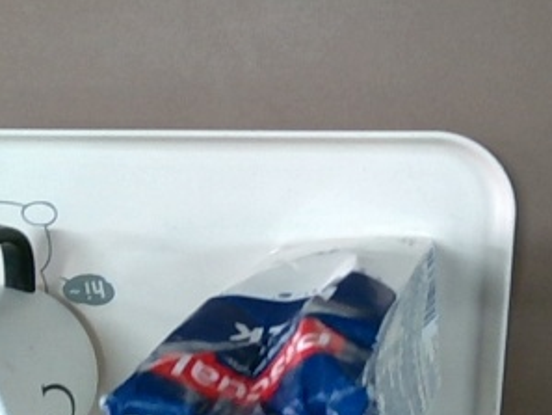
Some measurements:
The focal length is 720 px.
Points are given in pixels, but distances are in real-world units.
Let me check the distance from the spot at <184, 21> to the spot at <426, 200>.
Answer:
Measured in 3D, the distance from the spot at <184, 21> to the spot at <426, 200> is 13.3 cm.
Tell me the distance between the camera and the spot at <426, 200>.
Answer:
The image puts the spot at <426, 200> at a depth of 31.2 cm.
What's the as-the-crow-flies distance from the spot at <12, 278> to the spot at <17, 360>?
Answer:
The Euclidean distance from the spot at <12, 278> to the spot at <17, 360> measures 5.9 cm.
From the camera, how far is the spot at <354, 187>?
Answer:
From the viewpoint of this photo, the spot at <354, 187> is 32.0 cm away.
Checking: how far is the spot at <184, 21> from my camera right now?
Answer:
The distance between the lens and the spot at <184, 21> is 33.3 cm.
Which is the more distant of the spot at <17, 360> and the spot at <12, 278>?
Answer:
Looking at the spot at <17, 360> and the spot at <12, 278>, the one further back is the spot at <12, 278>.
For the log: distance between the spot at <354, 187> and the spot at <433, 133>?
Answer:
Straight-line distance, the spot at <354, 187> to the spot at <433, 133>: 4.1 cm.
Are the camera and the spot at <433, 133> more than 50 cm apart? True or false?
Answer:
false
